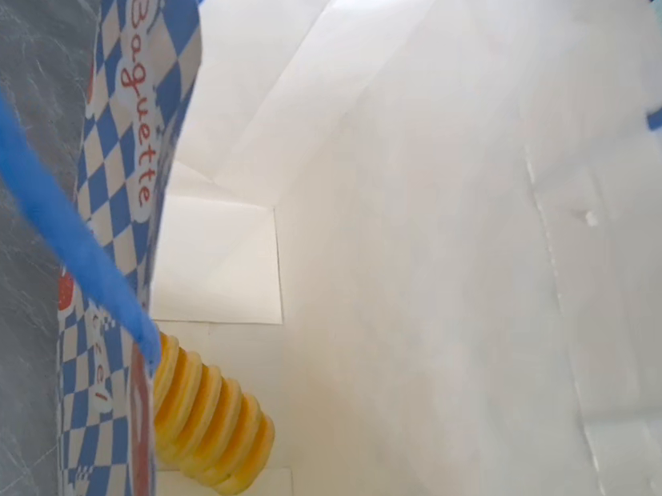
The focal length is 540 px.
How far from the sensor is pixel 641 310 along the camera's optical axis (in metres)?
0.17

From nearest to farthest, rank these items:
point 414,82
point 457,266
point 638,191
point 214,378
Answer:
point 638,191 → point 457,266 → point 414,82 → point 214,378

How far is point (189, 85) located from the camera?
10.5 cm

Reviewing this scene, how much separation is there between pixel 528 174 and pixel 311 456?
0.22 m

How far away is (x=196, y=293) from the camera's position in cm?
37.8

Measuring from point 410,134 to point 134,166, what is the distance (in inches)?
6.84

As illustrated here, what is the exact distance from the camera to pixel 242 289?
0.40 meters

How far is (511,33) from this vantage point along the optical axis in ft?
0.74

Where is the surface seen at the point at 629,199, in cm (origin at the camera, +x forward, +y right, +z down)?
(17.8, 8.0, -1.2)

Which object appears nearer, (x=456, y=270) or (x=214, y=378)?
(x=456, y=270)

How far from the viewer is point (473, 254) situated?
0.780 feet

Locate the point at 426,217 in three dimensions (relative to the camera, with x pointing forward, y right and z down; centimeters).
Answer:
(26.4, 3.9, -1.2)

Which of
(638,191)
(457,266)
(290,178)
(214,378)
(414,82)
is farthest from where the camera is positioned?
(290,178)

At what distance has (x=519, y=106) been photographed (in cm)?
22.5

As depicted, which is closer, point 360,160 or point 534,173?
point 534,173

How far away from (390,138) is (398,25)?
48mm

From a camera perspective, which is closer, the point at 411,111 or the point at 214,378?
the point at 411,111

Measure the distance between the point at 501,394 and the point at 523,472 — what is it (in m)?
0.03

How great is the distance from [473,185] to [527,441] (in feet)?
0.31

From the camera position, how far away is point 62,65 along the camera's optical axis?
38.8cm

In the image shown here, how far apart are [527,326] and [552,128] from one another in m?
0.07

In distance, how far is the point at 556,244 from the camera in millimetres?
201

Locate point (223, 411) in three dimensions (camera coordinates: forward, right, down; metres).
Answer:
(0.293, -0.062, 0.087)
